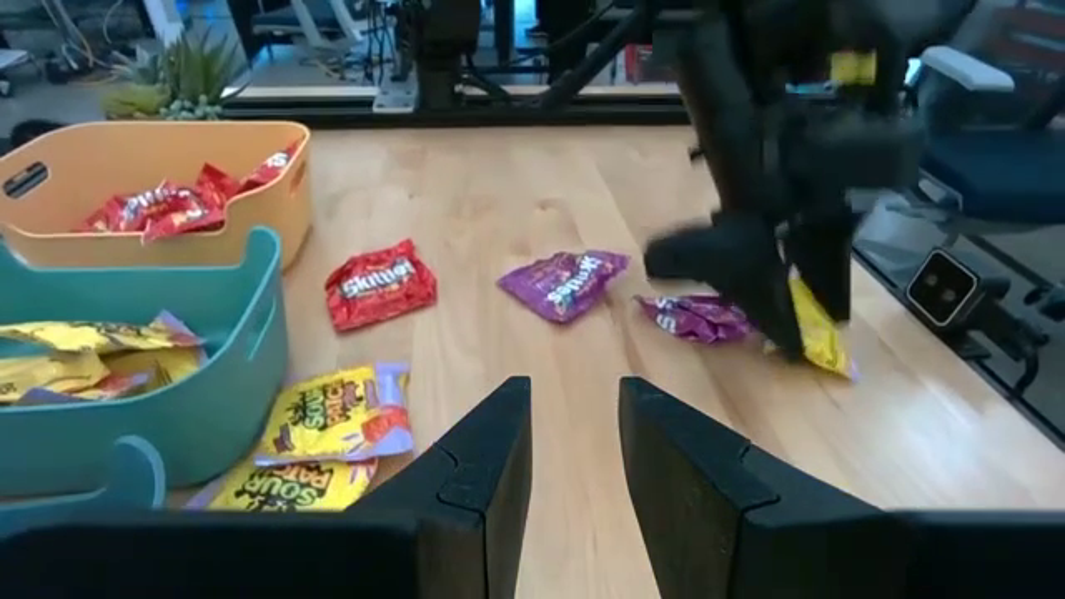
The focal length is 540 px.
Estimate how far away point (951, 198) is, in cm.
145.9
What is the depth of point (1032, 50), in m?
1.678
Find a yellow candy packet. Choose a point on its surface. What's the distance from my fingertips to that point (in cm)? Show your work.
Where the fingertips would meet: at (587, 399), depth ≈ 11.0 cm
Yellow candy packet: at (312, 485), depth ≈ 26.0 cm
Ahead = object depth − fingertip depth = 26.0 − 11.0 = 15.0 cm
Right of the fingertips ≈ -11.9 cm
Down from the fingertips ≈ 6.8 cm
Distance = √(ahead² + right² + down²) = √(15.0² + (-11.9)² + 6.8²) = 20.3 cm
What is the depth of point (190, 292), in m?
0.338
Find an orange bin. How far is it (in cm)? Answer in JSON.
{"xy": [94, 160], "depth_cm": 44.6}
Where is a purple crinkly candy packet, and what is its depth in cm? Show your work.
Pixel: (559, 285)
Opposite edges: (525, 302), (627, 262)
Apparent size = √((627 − 525)² + (302 − 262)²) = 110 px
Real size ≈ 8.5 cm
Depth = focal length × real size / apparent size = 540 × 8.5 / 110 = 41.7 cm
